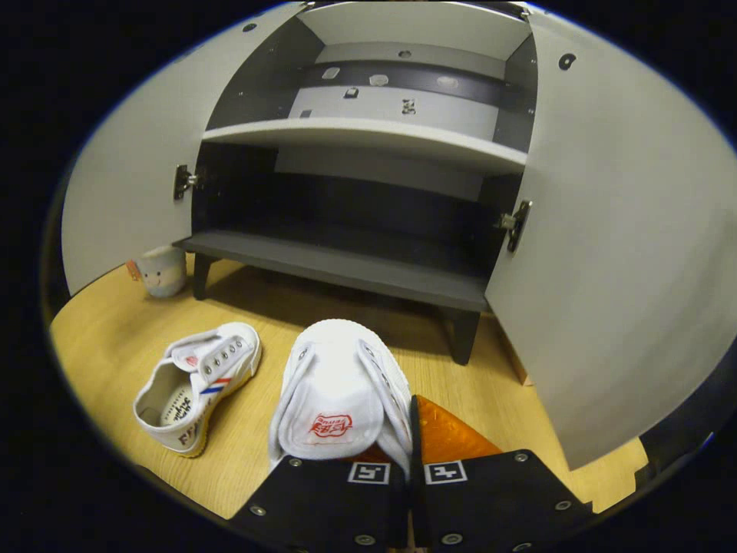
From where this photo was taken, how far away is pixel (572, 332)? roughly 12.3 cm
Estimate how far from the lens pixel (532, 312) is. roughly 18.0 cm
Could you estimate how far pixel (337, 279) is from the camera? roughly 29.0 cm
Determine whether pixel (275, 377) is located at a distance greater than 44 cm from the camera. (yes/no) no
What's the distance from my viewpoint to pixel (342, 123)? roughly 22.3 cm
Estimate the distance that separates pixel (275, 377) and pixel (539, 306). roughly 30.0 cm
